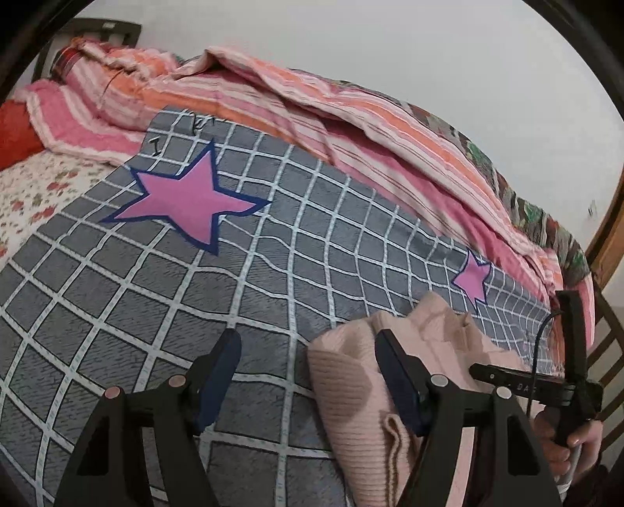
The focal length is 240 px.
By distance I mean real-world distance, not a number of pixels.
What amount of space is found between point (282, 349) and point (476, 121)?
27.48 inches

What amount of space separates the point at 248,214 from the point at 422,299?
0.229 metres

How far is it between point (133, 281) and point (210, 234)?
0.088m

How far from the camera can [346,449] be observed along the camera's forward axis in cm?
9.8

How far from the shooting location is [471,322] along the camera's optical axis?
28.7cm

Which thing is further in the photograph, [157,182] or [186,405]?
[157,182]

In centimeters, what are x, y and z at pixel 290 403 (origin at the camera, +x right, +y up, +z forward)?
(-1.2, -8.5, 11.7)

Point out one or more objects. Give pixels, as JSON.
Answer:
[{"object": "floral sheet", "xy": [34, 195]}]

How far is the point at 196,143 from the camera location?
0.894 feet

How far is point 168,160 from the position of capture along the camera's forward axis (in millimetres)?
263

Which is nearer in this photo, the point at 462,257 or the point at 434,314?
the point at 434,314

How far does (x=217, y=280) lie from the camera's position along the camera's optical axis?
0.171m

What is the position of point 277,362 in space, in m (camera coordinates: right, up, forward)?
(-0.021, -0.067, 0.136)

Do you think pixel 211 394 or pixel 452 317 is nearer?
pixel 211 394

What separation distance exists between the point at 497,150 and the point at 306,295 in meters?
0.679

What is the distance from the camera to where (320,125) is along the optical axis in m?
0.320

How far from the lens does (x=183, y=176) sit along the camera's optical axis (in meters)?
0.263

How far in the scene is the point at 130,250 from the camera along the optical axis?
6.01 inches
